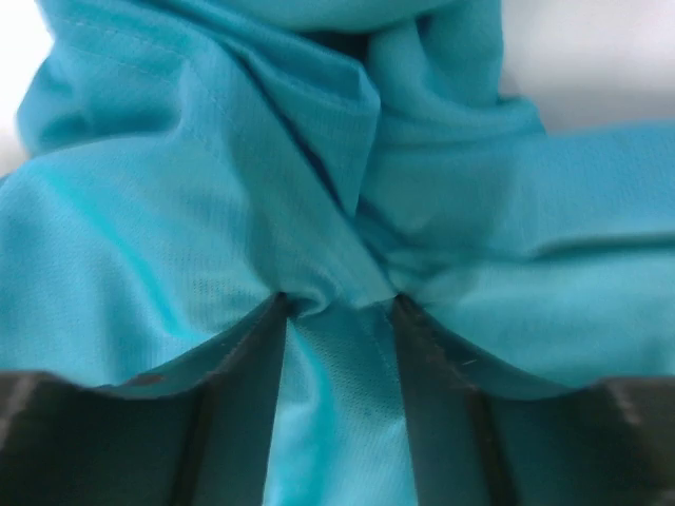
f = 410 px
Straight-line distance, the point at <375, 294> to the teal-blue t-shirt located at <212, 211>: 5.9cm.
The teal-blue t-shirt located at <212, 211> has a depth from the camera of 12.1cm.
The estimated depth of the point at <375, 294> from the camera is 13.9cm.
